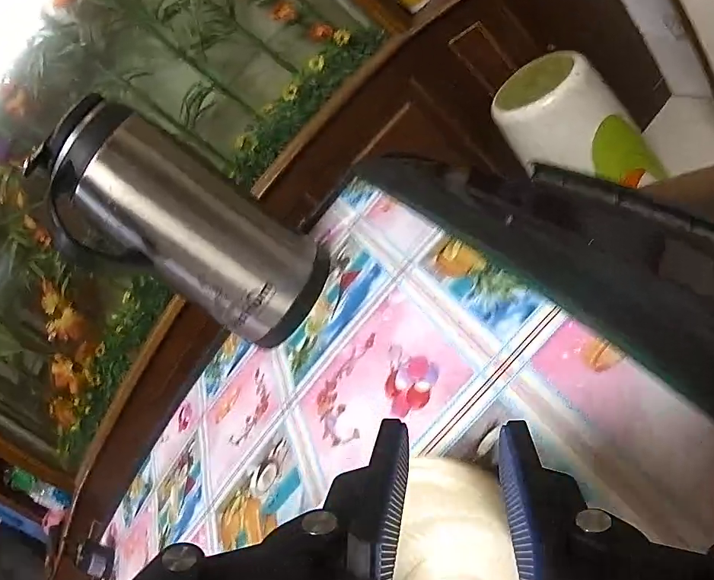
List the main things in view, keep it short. Steel thermos jug, patterned tablecloth, white container, dark tray-like object, gripper jaws, pale rounded object
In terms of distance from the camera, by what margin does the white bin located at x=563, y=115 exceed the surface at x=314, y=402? about 556 millimeters
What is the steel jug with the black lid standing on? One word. Tablecloth
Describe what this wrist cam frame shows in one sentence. A gripper with a pale rounded object between its jaws is over a table with a colorful patterned cover, with a steel thermos jug, a dark tray-like object and a white container further back.
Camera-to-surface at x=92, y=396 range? about 1309 millimeters
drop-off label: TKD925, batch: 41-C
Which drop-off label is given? The drop-off label is TKD925.
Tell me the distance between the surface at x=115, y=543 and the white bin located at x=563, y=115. about 1198 millimeters
